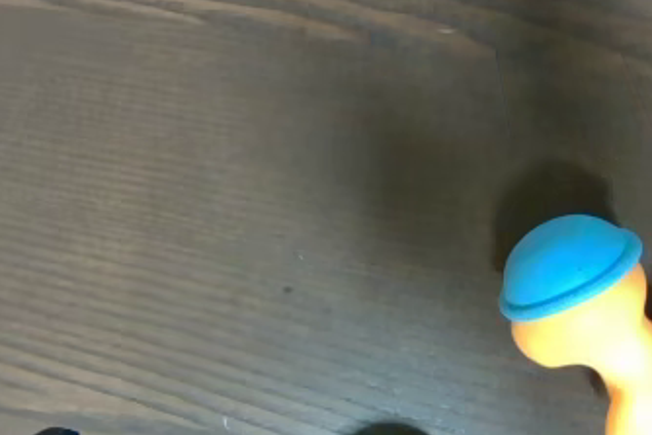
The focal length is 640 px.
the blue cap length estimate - 4.7 cm
